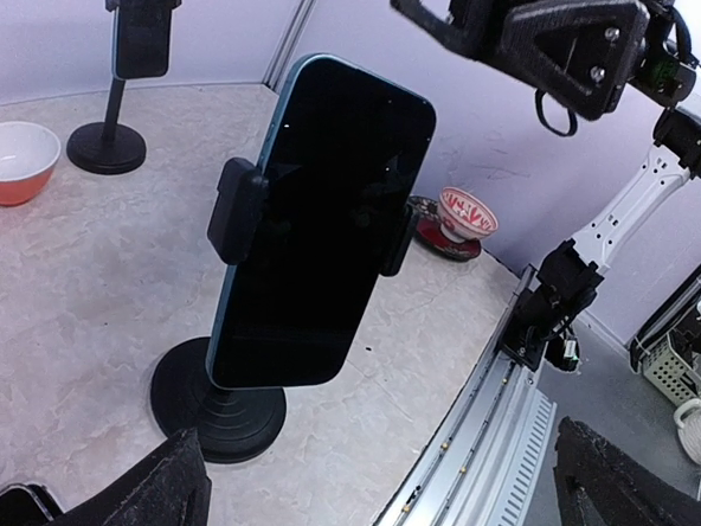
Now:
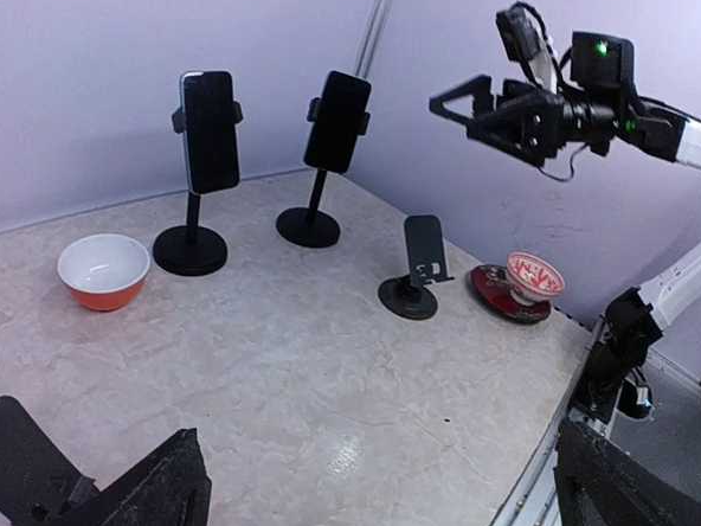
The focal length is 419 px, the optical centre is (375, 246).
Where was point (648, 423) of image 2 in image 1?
[575, 377]
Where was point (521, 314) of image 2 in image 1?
[450, 250]
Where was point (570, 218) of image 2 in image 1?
[509, 161]
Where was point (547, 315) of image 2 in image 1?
[477, 254]
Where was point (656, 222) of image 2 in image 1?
[598, 177]
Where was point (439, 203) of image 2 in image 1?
hidden
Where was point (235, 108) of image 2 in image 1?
out of view
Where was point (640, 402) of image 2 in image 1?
[567, 354]
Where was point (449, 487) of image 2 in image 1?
[369, 422]
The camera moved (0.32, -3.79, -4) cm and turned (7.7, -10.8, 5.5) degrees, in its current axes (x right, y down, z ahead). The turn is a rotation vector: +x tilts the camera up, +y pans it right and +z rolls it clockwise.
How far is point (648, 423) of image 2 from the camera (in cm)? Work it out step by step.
Match in image 1: (575, 377)
Lens distortion: too large to triangulate
Depth ~ 51.1 cm
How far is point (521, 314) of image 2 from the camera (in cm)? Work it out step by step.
Match in image 1: (450, 250)
Lens distortion: too large to triangulate
Depth ~ 67.1 cm
